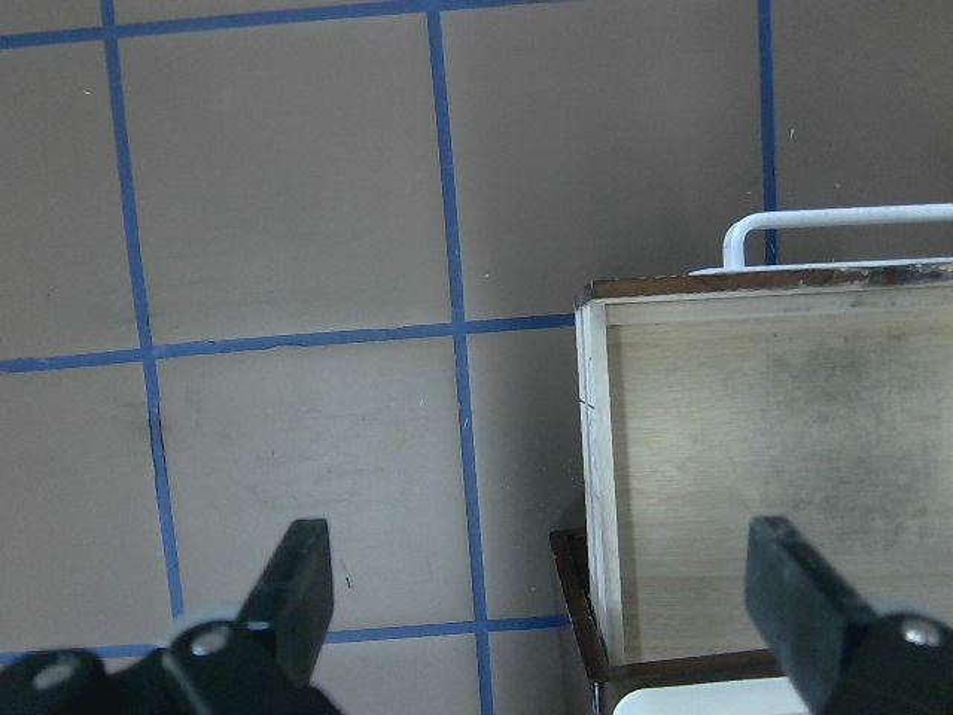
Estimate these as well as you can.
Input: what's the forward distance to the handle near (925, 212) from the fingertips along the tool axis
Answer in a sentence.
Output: It's 24.0 cm.
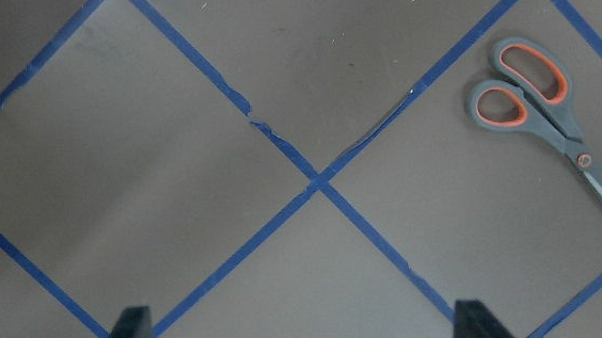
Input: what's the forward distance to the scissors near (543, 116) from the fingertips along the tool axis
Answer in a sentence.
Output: It's 24.5 cm.
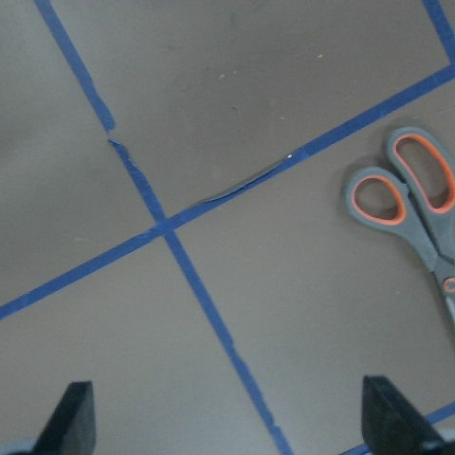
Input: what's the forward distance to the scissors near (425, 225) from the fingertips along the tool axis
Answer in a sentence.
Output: It's 17.5 cm.
